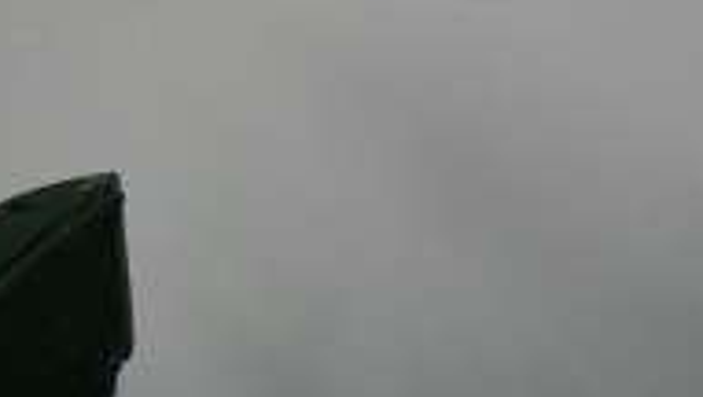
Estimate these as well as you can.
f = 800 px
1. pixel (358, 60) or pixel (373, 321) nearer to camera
Pixel (373, 321)
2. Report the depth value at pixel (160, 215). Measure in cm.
17.1 cm
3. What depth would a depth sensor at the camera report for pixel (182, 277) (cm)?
16.2 cm
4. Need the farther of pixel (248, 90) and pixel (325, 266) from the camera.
Pixel (248, 90)
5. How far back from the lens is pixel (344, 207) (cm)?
16.5 cm
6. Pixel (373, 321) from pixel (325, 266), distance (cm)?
1.5 cm
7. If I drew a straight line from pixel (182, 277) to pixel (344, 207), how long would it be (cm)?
3.4 cm
